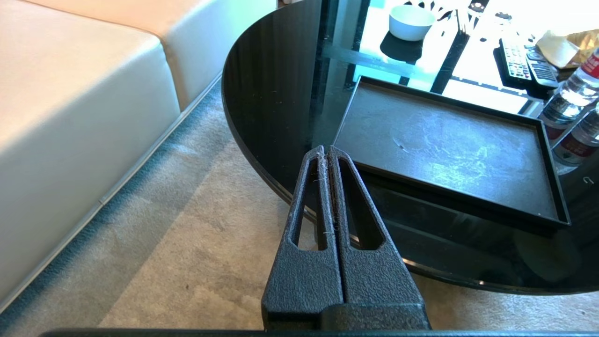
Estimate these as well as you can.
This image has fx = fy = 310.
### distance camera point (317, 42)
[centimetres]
Somewhere near 74.8 cm.

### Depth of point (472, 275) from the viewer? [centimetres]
Depth: 39.1 cm.

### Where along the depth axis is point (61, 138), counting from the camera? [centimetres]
The camera is 60.4 cm from point (61, 138).

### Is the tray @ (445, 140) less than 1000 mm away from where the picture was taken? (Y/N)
Y

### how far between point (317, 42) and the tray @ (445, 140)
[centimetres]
Just about 39.7 cm.

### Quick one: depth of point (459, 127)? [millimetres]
I'd say 567 mm.

